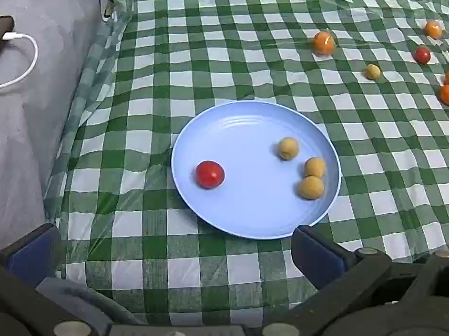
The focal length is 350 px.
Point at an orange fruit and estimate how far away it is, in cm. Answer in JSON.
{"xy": [323, 42], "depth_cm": 52.9}
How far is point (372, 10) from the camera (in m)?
0.609
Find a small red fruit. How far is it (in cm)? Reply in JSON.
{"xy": [421, 55], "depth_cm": 51.5}
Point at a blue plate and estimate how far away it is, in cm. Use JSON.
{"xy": [237, 129], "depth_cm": 44.2}
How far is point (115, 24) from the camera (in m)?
0.591
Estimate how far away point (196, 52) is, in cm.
55.3
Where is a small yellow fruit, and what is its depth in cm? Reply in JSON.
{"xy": [372, 71], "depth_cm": 49.6}
